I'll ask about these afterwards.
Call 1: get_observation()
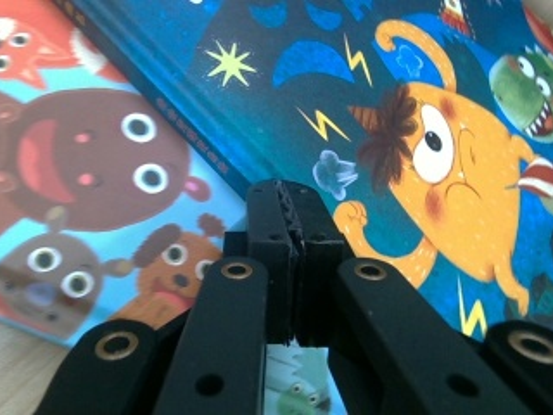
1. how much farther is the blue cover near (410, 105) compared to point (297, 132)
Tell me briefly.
Around 4.0 centimeters, I think.
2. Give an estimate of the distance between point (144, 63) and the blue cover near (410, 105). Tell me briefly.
They're about 10.3 centimeters apart.
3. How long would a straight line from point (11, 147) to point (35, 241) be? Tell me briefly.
That's roughly 2.5 centimeters.
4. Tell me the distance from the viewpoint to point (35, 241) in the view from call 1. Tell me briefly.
8.4 centimeters.
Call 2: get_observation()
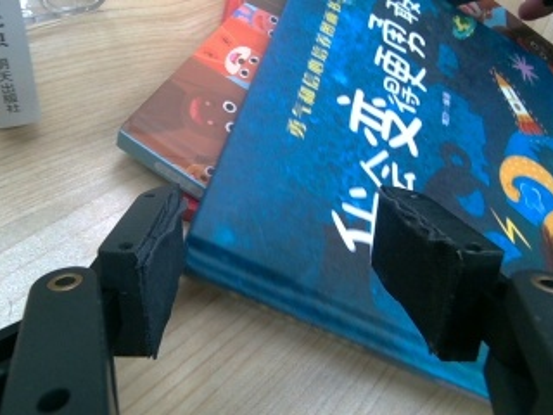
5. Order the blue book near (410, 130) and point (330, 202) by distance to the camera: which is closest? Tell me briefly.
Point (330, 202).
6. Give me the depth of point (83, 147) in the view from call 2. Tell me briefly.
13.6 centimeters.
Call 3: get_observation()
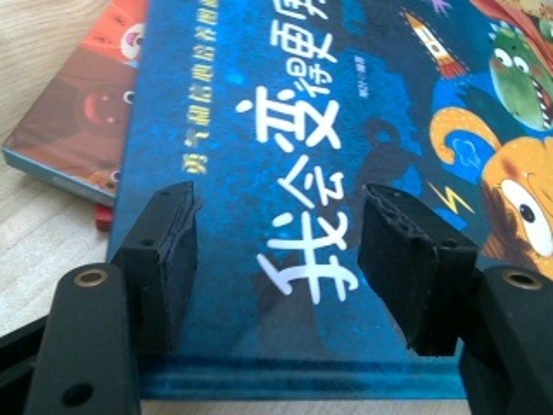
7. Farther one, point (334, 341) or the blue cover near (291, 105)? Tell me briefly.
The blue cover near (291, 105) is further away.
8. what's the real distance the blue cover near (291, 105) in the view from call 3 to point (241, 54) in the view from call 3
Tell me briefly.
That's roughly 2.8 centimeters.
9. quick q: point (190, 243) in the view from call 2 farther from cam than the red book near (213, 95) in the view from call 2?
No.
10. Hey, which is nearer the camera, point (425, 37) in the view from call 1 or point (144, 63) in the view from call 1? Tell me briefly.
Point (144, 63) in the view from call 1 sits closer.
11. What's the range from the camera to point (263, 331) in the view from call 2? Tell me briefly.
Approximately 13.7 centimeters.
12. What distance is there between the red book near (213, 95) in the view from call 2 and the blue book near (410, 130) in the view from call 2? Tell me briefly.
Roughly 8.7 centimeters.
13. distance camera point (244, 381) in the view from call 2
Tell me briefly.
12.7 centimeters from the camera.
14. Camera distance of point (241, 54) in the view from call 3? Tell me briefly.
14.2 centimeters, roughly.
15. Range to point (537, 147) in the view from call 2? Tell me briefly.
It's about 20.6 centimeters away.
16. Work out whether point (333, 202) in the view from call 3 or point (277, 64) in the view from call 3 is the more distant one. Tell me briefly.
That's point (277, 64) in the view from call 3.
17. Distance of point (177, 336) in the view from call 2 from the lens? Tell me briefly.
Estimated at 12.4 centimeters.
